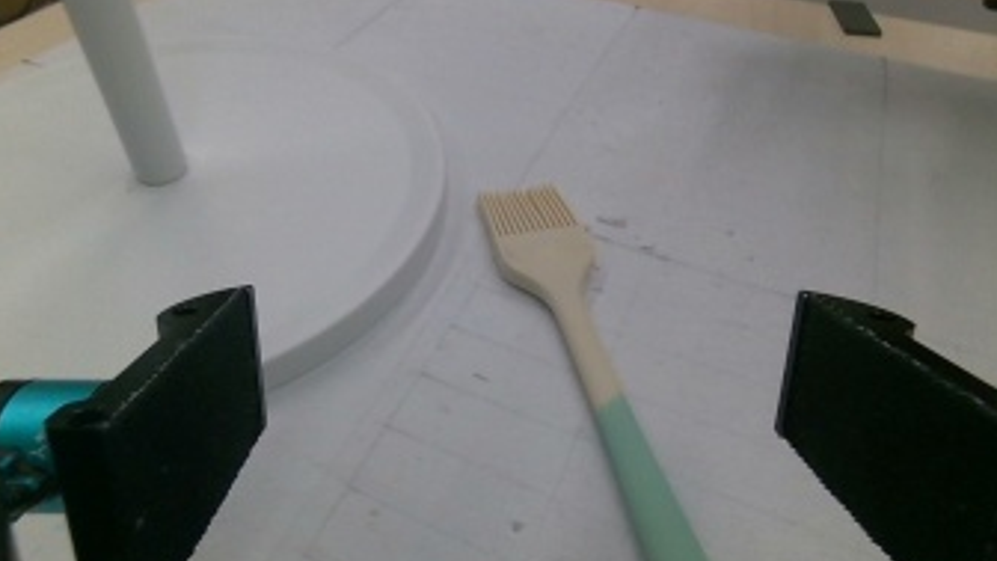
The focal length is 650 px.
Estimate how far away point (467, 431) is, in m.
0.177
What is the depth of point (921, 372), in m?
0.074
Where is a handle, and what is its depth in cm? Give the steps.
Position in the image: (651, 503)
Edges: (638, 544), (685, 520)
Size in the image = sqrt((685 - 638)^2 + (544 - 520)^2) = 53 px
Physical size ≈ 1.3 cm
Depth = focal length * physical size / size in the image = 650 * 1.3 / 53 = 15.9 cm
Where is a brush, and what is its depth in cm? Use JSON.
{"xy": [541, 244], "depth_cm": 22.0}
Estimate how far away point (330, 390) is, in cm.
18.7
